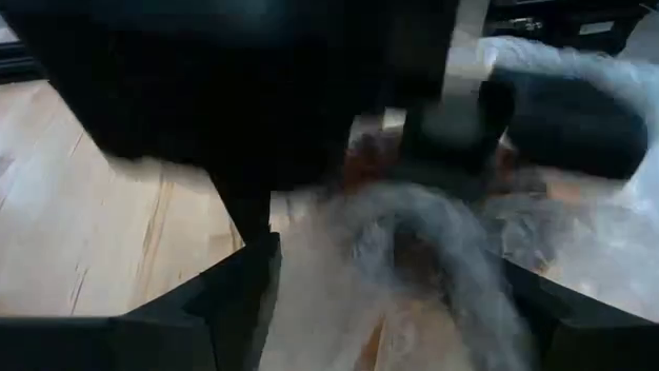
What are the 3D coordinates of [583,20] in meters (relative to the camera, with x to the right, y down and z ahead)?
(0.349, -0.226, 0.465)

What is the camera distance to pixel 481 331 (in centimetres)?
8.1

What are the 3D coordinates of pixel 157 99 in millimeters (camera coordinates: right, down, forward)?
(-32, -16, 64)

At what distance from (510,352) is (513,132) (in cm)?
5.3

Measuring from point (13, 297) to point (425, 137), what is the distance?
0.870ft

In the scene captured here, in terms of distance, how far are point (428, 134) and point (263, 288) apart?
0.213 feet

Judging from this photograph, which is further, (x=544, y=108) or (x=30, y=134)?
(x=30, y=134)

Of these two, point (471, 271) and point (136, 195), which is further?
point (136, 195)

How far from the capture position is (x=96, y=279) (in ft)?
0.709

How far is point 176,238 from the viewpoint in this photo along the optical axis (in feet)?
0.770

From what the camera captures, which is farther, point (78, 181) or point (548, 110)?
point (78, 181)

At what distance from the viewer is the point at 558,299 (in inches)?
2.49

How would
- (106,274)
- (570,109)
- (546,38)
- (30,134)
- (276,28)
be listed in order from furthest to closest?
(546,38)
(30,134)
(106,274)
(570,109)
(276,28)

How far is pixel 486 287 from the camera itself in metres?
0.079

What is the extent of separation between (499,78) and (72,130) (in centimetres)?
38.0

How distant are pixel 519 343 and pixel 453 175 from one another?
0.049m

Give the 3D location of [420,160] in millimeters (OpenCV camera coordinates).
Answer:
(28, -8, 105)

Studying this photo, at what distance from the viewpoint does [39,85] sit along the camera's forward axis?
392mm

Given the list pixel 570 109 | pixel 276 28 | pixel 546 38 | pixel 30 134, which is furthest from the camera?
pixel 546 38

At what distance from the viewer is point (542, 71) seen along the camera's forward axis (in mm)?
88

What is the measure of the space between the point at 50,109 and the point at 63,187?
14.0cm

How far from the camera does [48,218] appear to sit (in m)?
0.254

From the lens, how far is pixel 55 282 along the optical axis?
0.709ft
